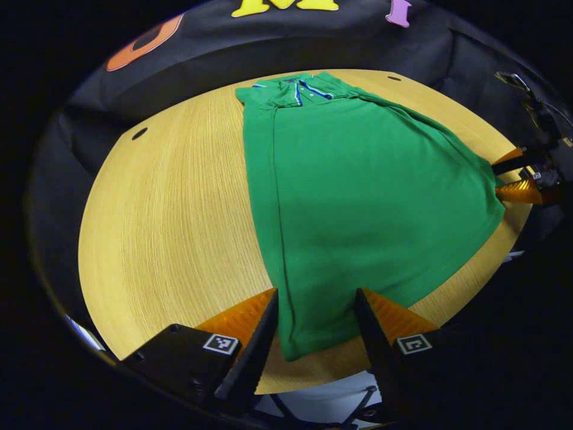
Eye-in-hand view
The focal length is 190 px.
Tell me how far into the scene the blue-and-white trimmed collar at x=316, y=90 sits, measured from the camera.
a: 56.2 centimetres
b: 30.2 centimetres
b
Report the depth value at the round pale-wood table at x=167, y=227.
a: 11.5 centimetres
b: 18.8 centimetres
b
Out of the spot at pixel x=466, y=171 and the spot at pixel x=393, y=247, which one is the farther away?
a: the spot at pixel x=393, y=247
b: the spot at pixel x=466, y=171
b
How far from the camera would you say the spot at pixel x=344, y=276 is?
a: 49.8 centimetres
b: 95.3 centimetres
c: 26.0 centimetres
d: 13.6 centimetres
d
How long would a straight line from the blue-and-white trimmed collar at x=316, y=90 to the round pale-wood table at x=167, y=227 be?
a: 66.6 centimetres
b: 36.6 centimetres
b
